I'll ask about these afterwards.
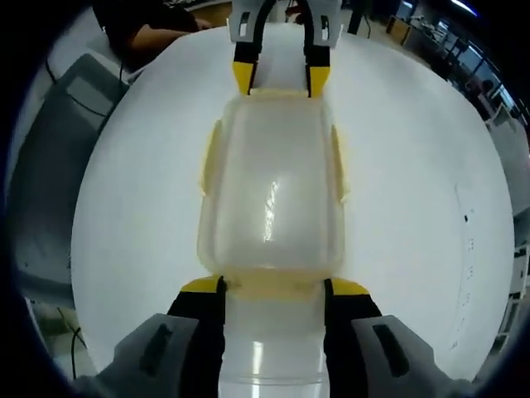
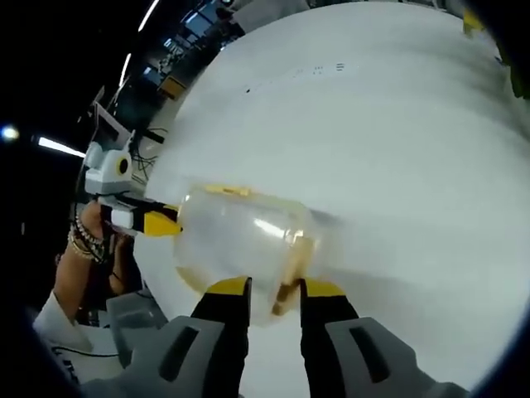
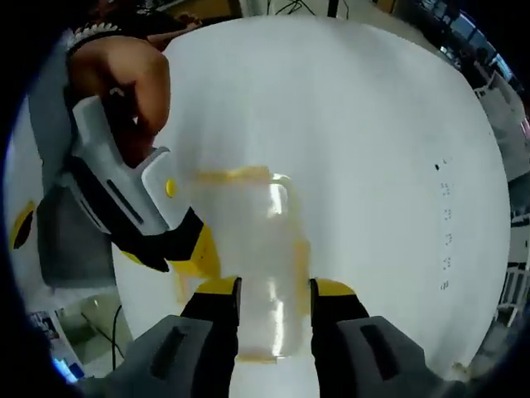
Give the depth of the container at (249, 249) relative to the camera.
approx. 20.4 cm
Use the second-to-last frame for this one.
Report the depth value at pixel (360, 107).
approx. 18.9 cm
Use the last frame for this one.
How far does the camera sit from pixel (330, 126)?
approx. 21.9 cm
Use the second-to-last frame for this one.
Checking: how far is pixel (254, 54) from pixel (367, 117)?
approx. 46.8 cm
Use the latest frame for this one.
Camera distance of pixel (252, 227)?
approx. 20.7 cm
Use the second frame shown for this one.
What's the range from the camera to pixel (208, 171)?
approx. 33.0 cm
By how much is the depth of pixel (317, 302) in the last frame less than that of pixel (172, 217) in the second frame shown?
14.7 cm
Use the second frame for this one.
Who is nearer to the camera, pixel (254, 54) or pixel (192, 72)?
pixel (254, 54)
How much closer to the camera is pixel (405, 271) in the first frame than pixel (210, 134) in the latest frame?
10.9 cm
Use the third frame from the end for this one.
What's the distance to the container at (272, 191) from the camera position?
approx. 13.8 cm
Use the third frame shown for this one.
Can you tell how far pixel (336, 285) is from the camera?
approx. 9.2 cm
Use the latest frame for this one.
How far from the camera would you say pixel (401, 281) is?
approx. 18.2 cm
